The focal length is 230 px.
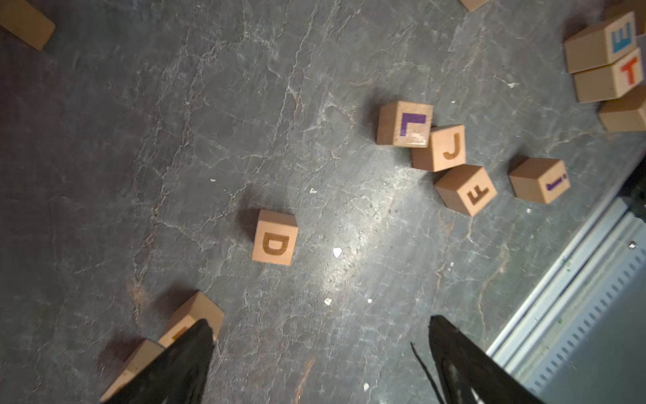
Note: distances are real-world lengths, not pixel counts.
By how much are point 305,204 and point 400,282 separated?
0.128 meters

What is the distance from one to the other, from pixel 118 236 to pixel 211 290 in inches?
3.15

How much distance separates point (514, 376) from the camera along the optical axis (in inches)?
11.80

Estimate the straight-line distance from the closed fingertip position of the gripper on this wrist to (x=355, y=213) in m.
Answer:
0.124

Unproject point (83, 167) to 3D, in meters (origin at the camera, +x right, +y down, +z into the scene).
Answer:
(-0.167, -0.022, 0.160)

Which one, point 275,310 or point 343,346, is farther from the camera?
point 343,346

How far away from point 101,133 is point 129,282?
0.108 m

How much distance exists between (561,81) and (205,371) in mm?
355

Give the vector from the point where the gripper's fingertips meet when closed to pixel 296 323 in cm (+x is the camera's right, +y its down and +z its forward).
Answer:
(-2.4, 6.1, 12.4)

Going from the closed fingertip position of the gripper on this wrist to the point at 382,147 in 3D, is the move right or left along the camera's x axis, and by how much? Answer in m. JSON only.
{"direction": "right", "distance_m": 0.054}

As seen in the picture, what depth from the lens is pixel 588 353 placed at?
0.318 meters

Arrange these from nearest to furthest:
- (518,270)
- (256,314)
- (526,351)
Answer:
(256,314), (518,270), (526,351)

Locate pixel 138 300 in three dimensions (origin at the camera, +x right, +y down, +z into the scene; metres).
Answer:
(-0.149, 0.077, 0.186)

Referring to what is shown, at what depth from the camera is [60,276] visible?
0.171m

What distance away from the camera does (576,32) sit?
0.701 ft

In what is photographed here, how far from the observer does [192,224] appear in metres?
0.182

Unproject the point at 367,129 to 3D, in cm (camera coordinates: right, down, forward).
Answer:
(4.0, -5.7, 19.4)

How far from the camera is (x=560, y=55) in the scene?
0.216 meters

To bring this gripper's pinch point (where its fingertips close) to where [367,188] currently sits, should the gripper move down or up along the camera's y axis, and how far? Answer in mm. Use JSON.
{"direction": "up", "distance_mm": 61}

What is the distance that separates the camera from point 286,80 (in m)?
0.174

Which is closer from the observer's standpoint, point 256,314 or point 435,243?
point 256,314

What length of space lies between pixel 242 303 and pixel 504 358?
1.088 feet

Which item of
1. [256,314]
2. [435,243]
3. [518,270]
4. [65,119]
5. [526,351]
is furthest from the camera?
[526,351]

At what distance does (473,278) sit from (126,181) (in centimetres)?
33.7

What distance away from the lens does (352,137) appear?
19.3 centimetres

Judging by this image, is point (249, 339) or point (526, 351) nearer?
point (249, 339)

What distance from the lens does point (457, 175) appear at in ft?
0.666
